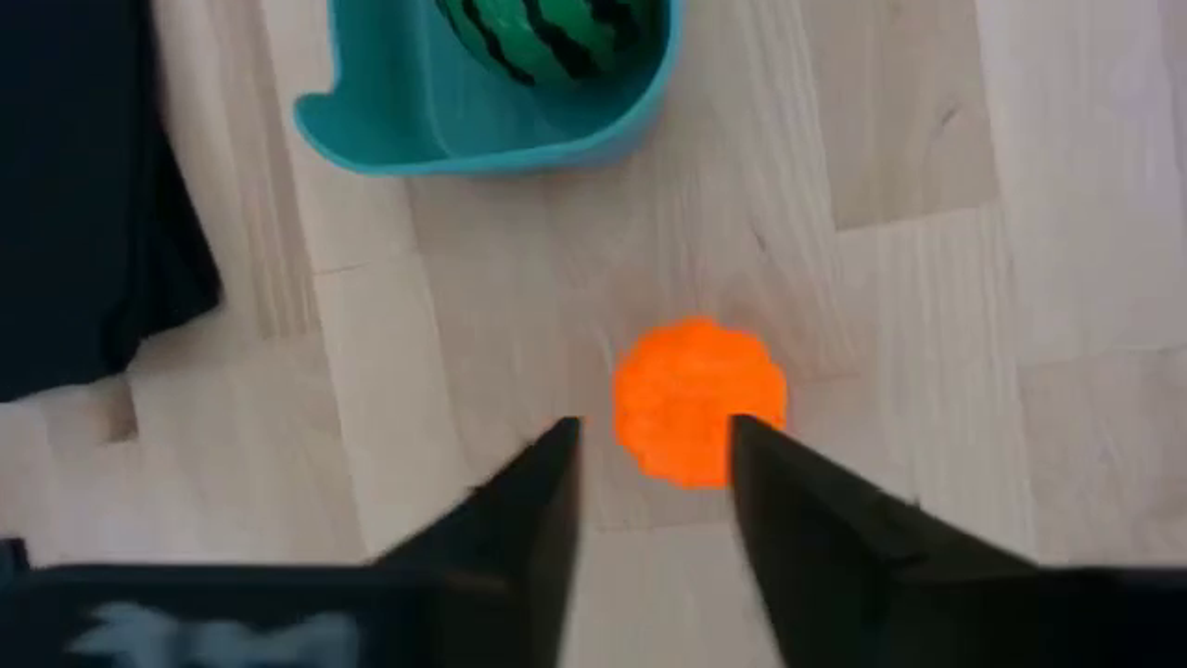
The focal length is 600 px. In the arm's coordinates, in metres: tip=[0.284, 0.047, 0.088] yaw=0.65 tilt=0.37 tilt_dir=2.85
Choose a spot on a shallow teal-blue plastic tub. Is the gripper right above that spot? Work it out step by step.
Shallow teal-blue plastic tub: at (421, 114)
Where the gripper would land: (681, 390)
Error right in the picture ≈ -0.093 m
Error up in the picture ≈ 0.089 m
Picture right, in the arm's axes = (cos(yaw), sin(yaw)) = (cos(0.65), sin(0.65)) = (0.796, 0.605)
Picture up, in the arm's axes = (-sin(yaw), cos(yaw)) = (-0.605, 0.796)
Move = error right · picture right + error up · picture up = -0.093 · (0.796, 0.605) + 0.089 · (-0.605, 0.796) = (-0.128, 0.015) m
Target = tip + move = (0.284, 0.047) + (-0.128, 0.015) = (0.156, 0.062) m
Distance to move = √((-0.128)² + 0.015²) = 0.129 m
Lined up (within 0.02 m)? 0.129 ≥ 0.02, so no
